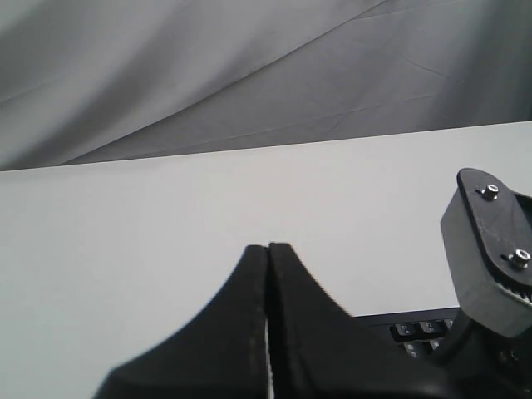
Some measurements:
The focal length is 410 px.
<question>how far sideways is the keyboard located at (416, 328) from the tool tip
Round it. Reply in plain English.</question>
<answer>Lining my fingers up with the keyboard located at (416, 328) takes a sideways move of 4 in to the right.</answer>
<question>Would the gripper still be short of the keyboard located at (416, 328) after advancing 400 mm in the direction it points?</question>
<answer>No</answer>
